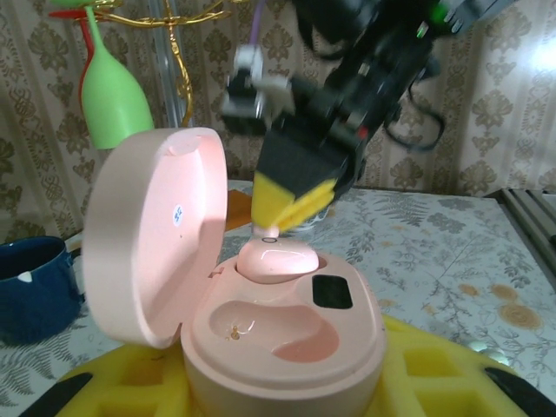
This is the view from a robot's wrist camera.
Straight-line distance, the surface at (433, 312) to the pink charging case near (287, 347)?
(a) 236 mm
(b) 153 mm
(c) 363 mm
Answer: (c) 363 mm
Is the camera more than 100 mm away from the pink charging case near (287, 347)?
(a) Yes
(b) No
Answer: (b) No
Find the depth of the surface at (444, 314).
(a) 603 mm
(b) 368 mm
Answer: (b) 368 mm
